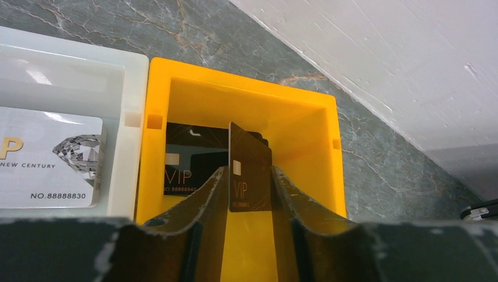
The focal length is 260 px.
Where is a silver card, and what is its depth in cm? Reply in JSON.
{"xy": [50, 159], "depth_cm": 14.1}
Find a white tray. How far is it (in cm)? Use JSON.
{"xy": [70, 77], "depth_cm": 12.6}
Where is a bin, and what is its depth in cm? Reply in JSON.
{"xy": [306, 153], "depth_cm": 18.0}
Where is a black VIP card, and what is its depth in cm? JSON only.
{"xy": [251, 177], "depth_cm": 16.7}
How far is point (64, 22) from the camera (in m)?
0.185
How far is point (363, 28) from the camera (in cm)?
23.0
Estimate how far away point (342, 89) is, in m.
0.294
